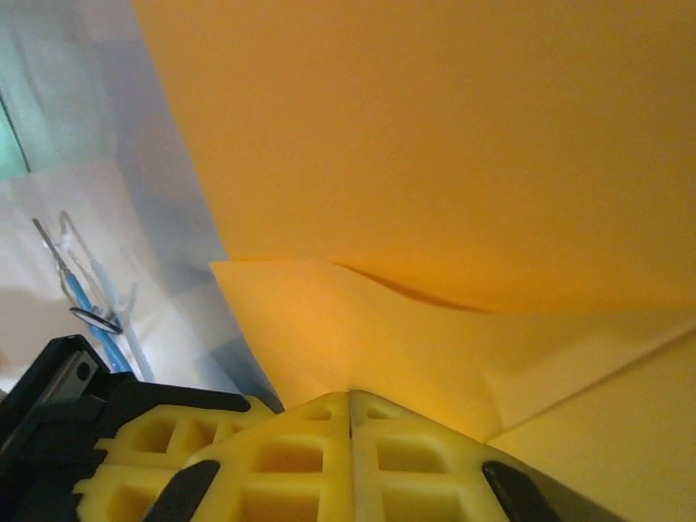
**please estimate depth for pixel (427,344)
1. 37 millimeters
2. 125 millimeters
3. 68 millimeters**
3. 68 millimeters

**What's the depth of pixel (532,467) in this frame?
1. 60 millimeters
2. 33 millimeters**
1. 60 millimeters

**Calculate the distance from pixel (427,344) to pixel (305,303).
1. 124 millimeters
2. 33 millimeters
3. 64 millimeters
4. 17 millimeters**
2. 33 millimeters

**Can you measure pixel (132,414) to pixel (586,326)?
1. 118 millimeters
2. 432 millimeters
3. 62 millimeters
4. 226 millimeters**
1. 118 millimeters

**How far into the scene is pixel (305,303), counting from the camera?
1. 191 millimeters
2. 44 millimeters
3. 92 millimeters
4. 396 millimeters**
3. 92 millimeters

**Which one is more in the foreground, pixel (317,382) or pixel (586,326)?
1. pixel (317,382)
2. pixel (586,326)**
2. pixel (586,326)

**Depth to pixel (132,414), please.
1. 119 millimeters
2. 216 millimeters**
1. 119 millimeters

